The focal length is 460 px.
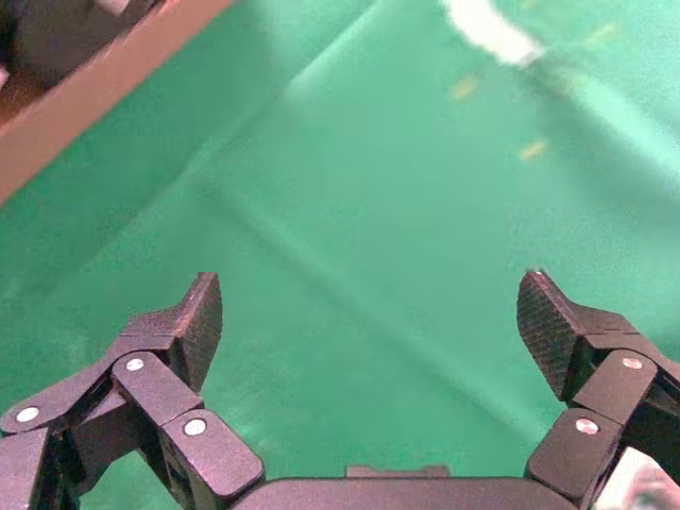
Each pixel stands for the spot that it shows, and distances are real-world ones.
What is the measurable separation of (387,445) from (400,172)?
0.540 feet

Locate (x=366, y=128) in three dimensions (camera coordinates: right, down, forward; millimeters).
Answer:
(17, -82, 301)

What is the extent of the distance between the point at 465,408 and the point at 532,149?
18.2 cm

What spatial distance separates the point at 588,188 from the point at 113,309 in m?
0.31

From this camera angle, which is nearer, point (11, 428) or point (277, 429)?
point (11, 428)

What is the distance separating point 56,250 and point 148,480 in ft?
0.43

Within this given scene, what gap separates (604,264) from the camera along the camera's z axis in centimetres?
30.7

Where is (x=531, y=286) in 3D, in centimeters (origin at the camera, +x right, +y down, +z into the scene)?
(6.1, 1.0, 14.5)

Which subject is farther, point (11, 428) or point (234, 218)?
point (234, 218)

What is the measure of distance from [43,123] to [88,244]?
65mm

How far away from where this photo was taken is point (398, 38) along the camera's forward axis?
32.5 centimetres

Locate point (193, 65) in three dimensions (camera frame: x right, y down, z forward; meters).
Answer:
(-0.092, -0.119, 0.292)

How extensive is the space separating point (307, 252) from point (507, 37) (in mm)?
225

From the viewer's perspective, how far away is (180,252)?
0.26m

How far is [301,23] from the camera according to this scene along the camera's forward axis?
12.34 inches

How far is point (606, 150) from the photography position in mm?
331

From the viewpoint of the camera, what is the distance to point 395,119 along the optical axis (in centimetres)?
30.7

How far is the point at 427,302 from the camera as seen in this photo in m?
0.28

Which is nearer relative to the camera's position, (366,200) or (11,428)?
(11,428)

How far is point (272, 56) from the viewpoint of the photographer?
30.3 cm

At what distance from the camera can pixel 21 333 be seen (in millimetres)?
234
